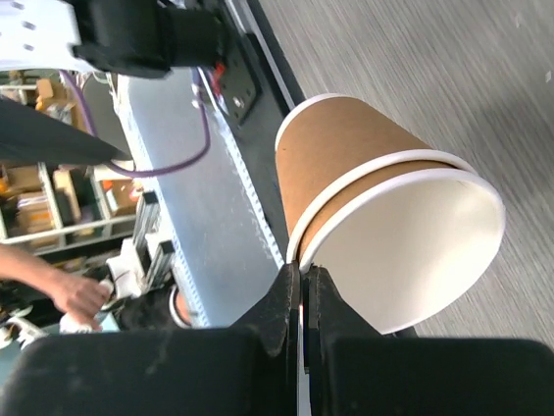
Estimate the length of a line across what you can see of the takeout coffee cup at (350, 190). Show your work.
Actual size ≈ 12.2 cm
Edges: (277, 135), (472, 284)
Size in the image = sqrt((472 - 277)^2 + (284 - 135)^2) = 245 px
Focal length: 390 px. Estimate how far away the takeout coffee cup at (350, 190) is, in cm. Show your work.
Depth = focal length * actual size / size in the image = 390 * 12.2 / 245 = 19.4 cm
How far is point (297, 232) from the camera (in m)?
0.142
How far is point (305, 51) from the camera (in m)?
0.341
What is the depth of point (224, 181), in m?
0.534
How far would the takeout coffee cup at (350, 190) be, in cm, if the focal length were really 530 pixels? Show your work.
Depth = focal length * actual size / size in the image = 530 * 12.2 / 245 = 26.4 cm
